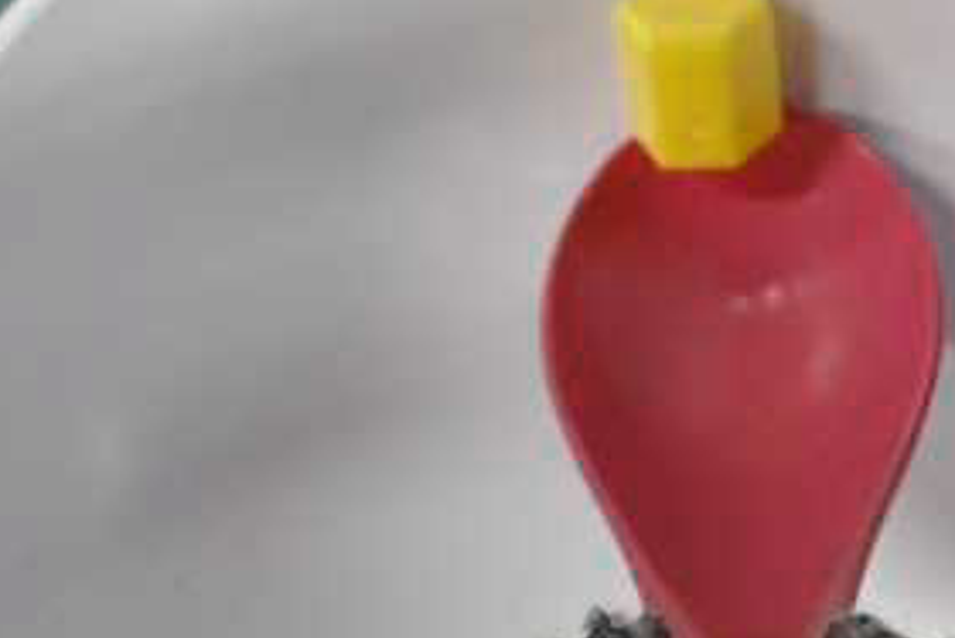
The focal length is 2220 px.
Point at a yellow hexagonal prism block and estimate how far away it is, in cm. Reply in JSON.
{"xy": [700, 39], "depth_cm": 19.2}
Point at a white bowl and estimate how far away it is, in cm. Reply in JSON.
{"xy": [175, 475], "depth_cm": 22.6}
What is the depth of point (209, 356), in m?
0.225
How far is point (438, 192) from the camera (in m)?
0.228
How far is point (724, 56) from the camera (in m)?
0.193
